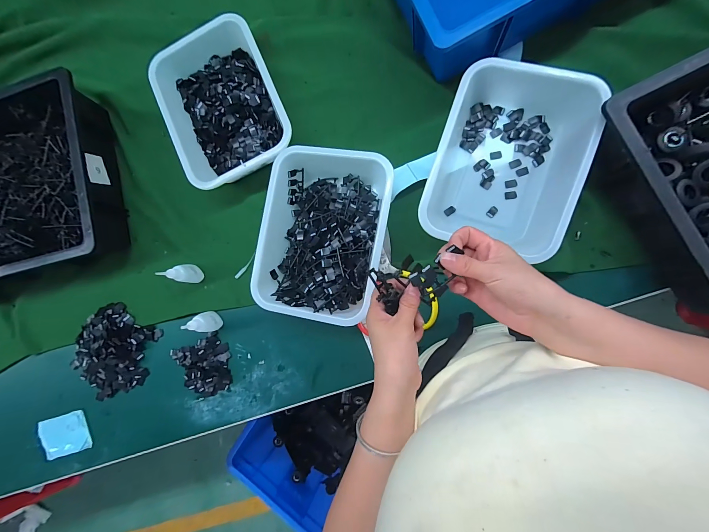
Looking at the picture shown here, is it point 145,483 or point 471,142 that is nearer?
point 471,142

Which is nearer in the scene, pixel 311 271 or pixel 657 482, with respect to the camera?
pixel 657 482

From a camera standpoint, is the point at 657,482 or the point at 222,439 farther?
the point at 222,439

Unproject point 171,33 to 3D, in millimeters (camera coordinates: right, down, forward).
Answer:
(-337, -428, 556)

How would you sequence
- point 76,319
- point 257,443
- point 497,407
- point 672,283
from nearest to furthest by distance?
point 497,407, point 672,283, point 76,319, point 257,443

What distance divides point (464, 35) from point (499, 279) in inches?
12.22

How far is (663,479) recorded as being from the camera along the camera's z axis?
0.13 m

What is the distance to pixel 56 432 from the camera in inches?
22.32

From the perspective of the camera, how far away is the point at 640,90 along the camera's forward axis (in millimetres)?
354

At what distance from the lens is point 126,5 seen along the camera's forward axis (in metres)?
0.57

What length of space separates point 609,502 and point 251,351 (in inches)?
19.24

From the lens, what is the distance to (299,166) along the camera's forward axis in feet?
1.59

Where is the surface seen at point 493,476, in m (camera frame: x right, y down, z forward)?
(0.072, 0.109, 0.157)

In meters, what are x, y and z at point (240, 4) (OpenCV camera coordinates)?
(-0.202, -0.465, 0.537)

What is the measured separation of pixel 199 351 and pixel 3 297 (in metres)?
0.42

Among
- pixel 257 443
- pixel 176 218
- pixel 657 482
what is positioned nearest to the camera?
pixel 657 482

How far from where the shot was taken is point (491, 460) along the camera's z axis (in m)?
0.16

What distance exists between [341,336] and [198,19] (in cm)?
62.6

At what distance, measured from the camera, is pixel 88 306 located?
59.9cm

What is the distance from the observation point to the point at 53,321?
596 millimetres

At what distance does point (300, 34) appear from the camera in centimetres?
51.0

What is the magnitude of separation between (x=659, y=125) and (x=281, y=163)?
0.52m

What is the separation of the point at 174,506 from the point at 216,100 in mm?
1799
